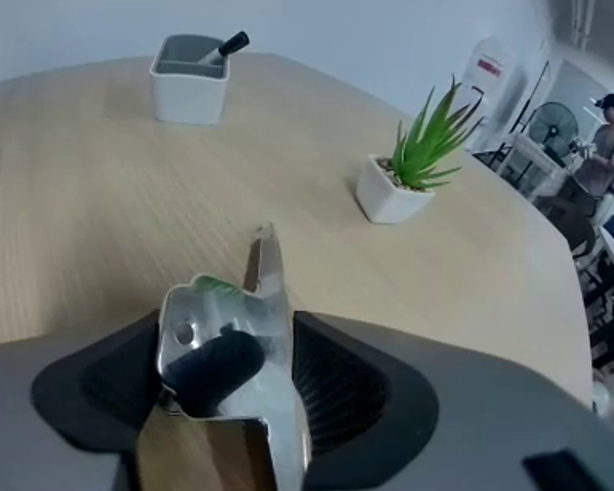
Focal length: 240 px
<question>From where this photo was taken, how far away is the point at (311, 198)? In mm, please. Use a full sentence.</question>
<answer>In camera coordinates, the point at (311, 198) has a depth of 229 mm.</answer>
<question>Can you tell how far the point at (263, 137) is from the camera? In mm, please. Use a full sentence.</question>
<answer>The depth of the point at (263, 137) is 272 mm.</answer>
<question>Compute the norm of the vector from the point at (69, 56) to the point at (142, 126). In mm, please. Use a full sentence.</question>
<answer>The point at (69, 56) and the point at (142, 126) sit about 607 mm from each other.</answer>
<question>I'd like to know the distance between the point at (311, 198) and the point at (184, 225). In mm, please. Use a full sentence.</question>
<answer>Measured in 3D, the distance from the point at (311, 198) to the point at (184, 225) is 121 mm.</answer>
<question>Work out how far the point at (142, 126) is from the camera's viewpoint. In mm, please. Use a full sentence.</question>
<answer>Along the camera's viewing axis, the point at (142, 126) is 208 mm out.</answer>
